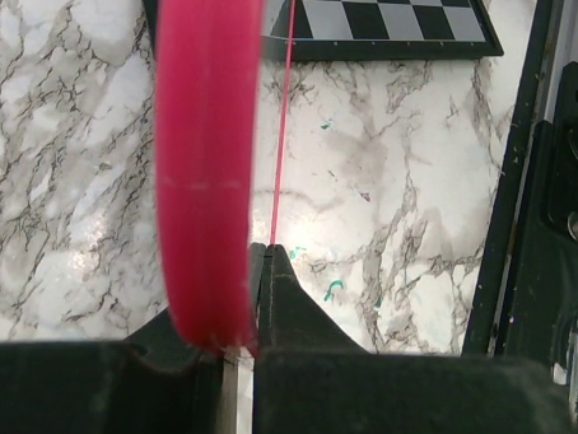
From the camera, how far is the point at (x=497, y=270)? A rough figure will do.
0.40 metres
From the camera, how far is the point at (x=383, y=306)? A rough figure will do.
0.35 metres
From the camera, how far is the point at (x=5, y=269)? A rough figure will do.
0.27 metres
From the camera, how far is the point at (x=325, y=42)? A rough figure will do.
0.37 metres
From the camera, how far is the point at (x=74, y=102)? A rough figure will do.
0.31 metres
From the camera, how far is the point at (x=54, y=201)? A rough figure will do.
0.29 metres
